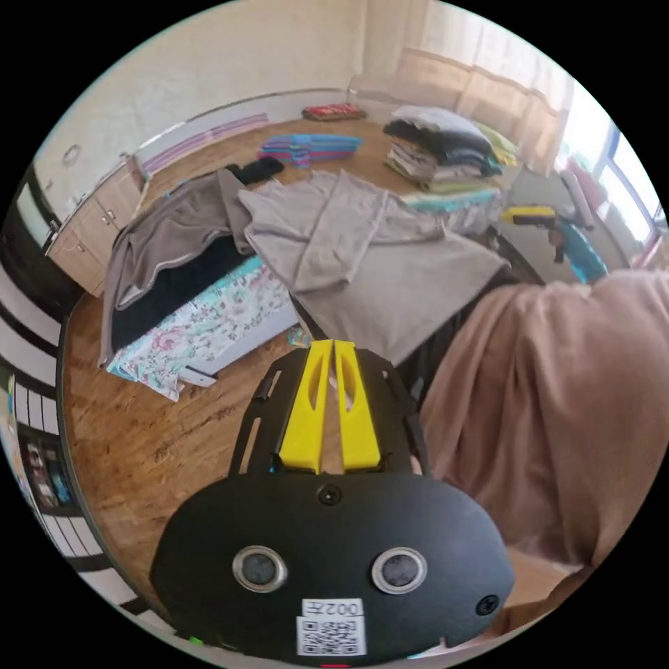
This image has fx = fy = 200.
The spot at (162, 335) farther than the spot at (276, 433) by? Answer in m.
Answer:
0.382 meters
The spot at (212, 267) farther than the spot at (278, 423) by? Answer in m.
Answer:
0.376 meters
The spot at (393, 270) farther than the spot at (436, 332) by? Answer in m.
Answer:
0.111 meters
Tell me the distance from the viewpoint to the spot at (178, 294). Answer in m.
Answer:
0.422 meters
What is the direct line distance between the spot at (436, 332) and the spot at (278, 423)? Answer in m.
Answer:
0.281 meters
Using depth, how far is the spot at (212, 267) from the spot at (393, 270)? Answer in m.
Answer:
0.461 meters
